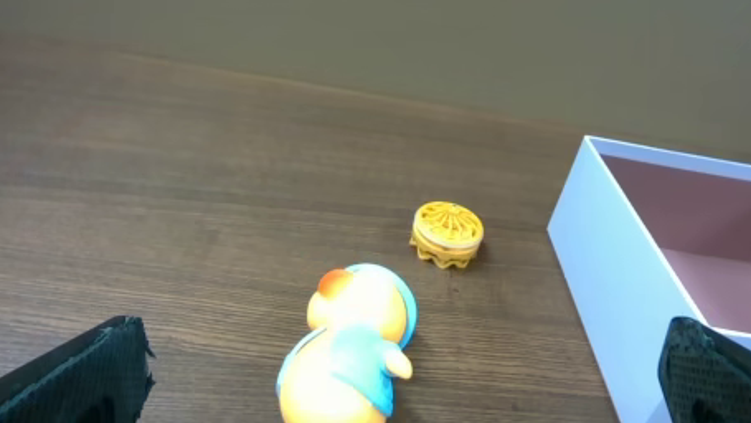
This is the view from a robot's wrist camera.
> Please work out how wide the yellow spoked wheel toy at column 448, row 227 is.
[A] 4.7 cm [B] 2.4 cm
A
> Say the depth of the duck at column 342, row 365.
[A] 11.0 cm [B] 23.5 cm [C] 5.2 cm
B
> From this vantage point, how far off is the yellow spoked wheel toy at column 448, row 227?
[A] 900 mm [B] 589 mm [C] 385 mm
C
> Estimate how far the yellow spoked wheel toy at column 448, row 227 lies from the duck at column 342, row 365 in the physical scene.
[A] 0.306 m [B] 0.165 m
B
